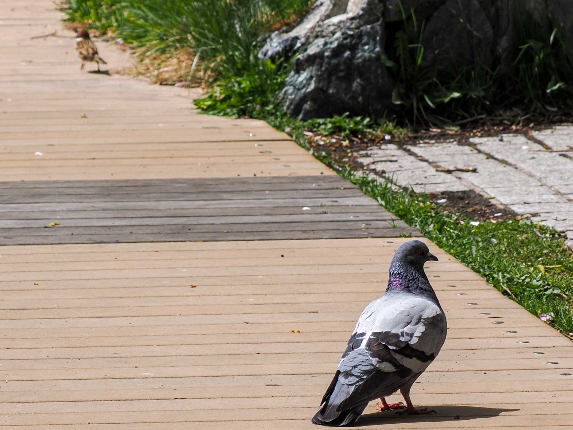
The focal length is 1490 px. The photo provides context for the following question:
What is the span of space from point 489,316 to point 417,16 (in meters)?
8.78

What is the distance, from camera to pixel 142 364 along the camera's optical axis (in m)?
6.33

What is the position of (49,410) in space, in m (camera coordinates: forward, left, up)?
(5.54, 0.88, -0.73)

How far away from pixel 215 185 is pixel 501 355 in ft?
16.8

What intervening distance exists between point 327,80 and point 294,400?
31.8ft

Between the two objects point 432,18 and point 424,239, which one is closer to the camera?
point 424,239

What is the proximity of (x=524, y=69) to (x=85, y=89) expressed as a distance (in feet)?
17.6

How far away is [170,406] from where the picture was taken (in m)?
5.63

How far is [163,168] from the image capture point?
12.2m

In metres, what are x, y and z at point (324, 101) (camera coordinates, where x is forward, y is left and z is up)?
(15.35, -0.39, 1.17)

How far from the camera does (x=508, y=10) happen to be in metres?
16.0

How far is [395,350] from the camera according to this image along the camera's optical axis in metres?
5.11

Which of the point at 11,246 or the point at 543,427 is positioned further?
the point at 11,246

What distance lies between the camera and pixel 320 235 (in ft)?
31.3

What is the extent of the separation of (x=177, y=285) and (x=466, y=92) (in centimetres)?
817

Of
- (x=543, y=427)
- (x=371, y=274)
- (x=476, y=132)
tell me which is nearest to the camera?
(x=543, y=427)

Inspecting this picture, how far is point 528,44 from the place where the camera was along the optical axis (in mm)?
15570

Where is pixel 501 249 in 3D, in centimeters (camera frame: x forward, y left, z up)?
(938, -136, -22)

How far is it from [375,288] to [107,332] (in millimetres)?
1668

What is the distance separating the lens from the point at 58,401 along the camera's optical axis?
5.68 metres

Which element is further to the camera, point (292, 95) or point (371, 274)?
point (292, 95)

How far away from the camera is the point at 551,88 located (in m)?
15.5

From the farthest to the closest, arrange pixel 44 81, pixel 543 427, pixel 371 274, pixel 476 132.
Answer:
pixel 44 81, pixel 476 132, pixel 371 274, pixel 543 427
